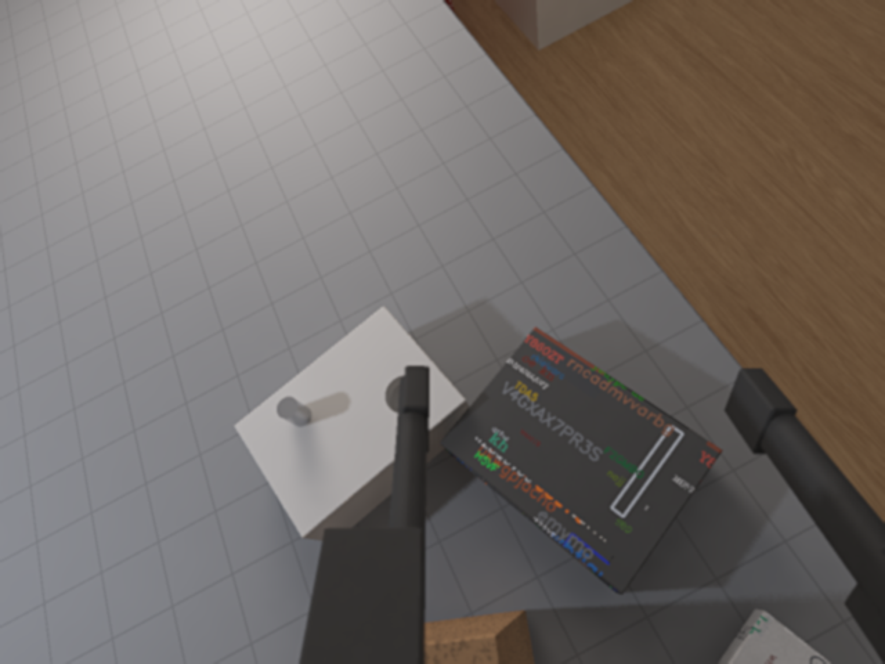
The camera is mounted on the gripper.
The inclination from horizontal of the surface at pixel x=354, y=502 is 89 degrees.
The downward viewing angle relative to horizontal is 64 degrees.
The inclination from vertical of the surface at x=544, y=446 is 90 degrees.
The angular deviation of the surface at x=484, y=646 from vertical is 90 degrees.
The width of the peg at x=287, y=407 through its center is 11 millimeters.
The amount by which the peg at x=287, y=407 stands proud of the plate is 17 millimeters.
